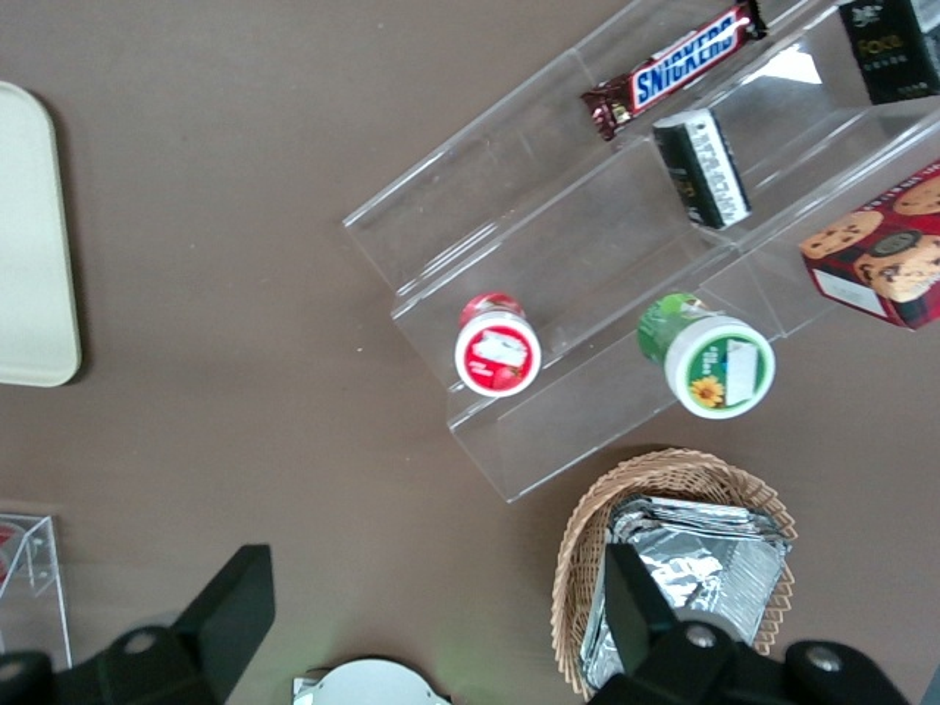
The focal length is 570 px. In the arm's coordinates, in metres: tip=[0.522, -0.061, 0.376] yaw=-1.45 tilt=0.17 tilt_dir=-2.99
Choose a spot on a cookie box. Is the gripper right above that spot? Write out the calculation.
Cookie box: at (873, 260)
Spot straight below the gripper: (459, 336)
Offset right in the image ≈ 0.226 m
Offset up in the image ≈ 0.049 m
Image right, in the arm's axes = (cos(yaw), sin(yaw)) = (cos(-1.45), sin(-1.45)) = (0.121, -0.993)
Image up, in the arm's axes = (-sin(yaw), cos(yaw)) = (0.993, 0.121)
Move = offset right × image right + offset up × image up = 0.226 × (0.121, -0.993) + 0.049 × (0.993, 0.121) = (0.076, -0.218) m
Goal = tip + move = (0.522, -0.061) + (0.076, -0.218) = (0.598, -0.279) m
Distance to move = √(0.076² + (-0.218)²) = 0.231 m
Lined up (within 0.02 m)? 0.231 ≥ 0.02, so no
